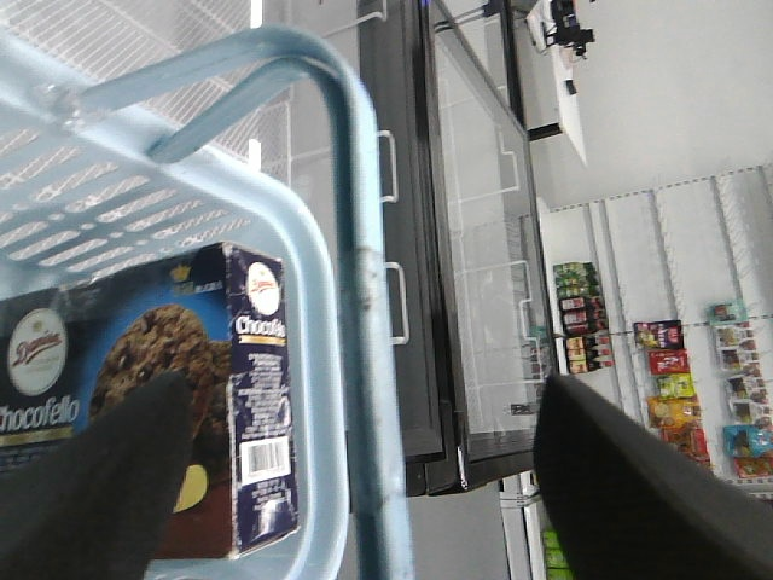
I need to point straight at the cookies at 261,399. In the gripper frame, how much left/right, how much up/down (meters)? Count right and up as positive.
-0.044, -0.069
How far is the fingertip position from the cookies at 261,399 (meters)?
0.134
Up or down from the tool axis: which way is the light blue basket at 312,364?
down
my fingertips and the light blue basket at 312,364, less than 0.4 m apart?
Yes
